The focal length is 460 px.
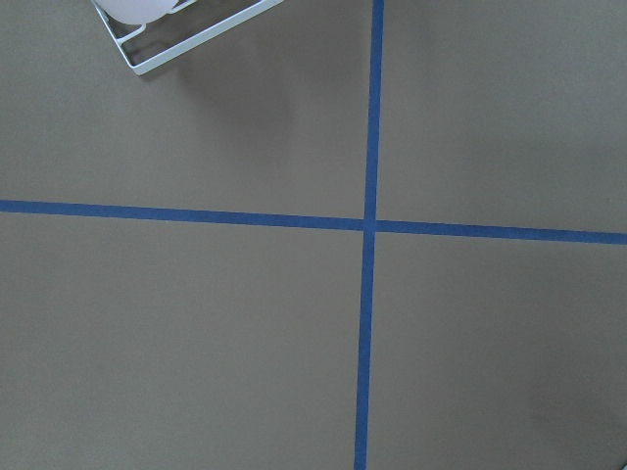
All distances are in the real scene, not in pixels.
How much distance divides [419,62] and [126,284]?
1.030 ft

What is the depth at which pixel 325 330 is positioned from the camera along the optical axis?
1.249 feet

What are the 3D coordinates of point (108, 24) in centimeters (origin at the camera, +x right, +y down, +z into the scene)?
(-17.6, -18.2, 38.9)

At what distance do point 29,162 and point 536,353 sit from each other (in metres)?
0.457

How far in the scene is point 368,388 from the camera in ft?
1.241

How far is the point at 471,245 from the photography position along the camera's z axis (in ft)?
1.270

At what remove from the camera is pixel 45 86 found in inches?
15.33

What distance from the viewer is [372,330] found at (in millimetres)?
381

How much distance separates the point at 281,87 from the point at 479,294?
0.244 m

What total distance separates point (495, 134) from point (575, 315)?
16.8 centimetres

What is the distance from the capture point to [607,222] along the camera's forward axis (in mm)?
390

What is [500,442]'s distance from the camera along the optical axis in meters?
0.377

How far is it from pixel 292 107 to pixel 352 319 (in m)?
0.188

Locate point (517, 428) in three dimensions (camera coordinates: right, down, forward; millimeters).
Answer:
(169, 159, 378)

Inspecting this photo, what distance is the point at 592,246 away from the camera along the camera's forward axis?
389mm

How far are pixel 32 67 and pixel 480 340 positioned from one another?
1.468ft

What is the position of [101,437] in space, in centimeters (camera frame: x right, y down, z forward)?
(-17.4, 16.4, 37.2)

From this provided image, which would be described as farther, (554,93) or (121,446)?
(554,93)

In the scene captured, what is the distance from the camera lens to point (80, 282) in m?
0.380
